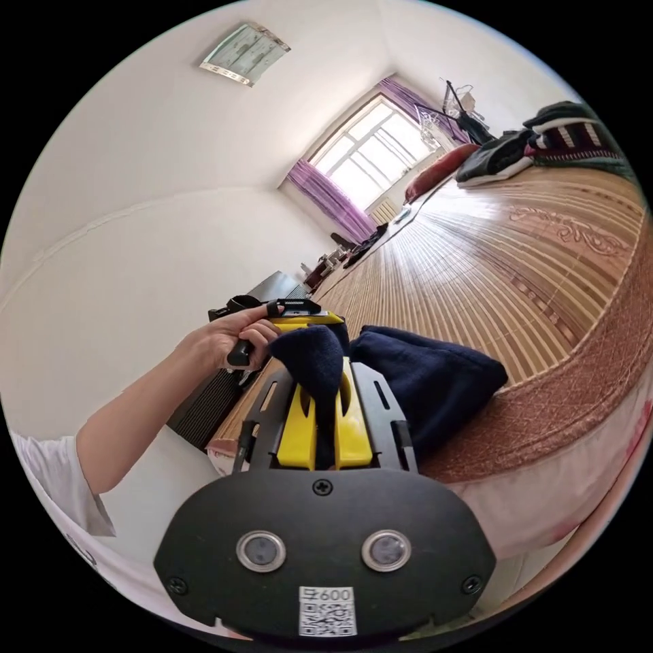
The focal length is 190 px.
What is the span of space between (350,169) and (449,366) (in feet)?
16.80

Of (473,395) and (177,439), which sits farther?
(177,439)

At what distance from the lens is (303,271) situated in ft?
10.02

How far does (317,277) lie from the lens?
2861 millimetres

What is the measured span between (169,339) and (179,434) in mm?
840

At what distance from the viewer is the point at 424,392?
0.630 ft

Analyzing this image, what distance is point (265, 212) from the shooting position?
3.19 m

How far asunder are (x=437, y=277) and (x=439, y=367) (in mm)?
274

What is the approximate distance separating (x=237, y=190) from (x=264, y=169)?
31.00 inches

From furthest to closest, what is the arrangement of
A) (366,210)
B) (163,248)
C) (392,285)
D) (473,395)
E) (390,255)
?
(366,210), (163,248), (390,255), (392,285), (473,395)

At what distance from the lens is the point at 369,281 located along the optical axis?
2.611ft

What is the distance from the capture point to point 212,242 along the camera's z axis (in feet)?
7.00

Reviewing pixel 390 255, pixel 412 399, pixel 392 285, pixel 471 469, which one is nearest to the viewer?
pixel 471 469

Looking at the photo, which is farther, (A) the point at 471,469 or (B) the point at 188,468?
(B) the point at 188,468

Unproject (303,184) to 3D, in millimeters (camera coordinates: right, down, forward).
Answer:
(-538, -3589, 3735)

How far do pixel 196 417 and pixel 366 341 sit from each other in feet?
5.18

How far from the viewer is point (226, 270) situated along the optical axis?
211.7cm

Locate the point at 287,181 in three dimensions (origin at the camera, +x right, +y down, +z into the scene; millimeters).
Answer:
(-967, -3817, 3802)

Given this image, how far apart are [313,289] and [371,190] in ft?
10.07

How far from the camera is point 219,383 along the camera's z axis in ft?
4.88

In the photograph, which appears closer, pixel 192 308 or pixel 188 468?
pixel 188 468

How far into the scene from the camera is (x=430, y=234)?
0.57 m

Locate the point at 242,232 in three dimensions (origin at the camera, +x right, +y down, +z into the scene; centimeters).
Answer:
(-131.0, -160.0, 257.5)
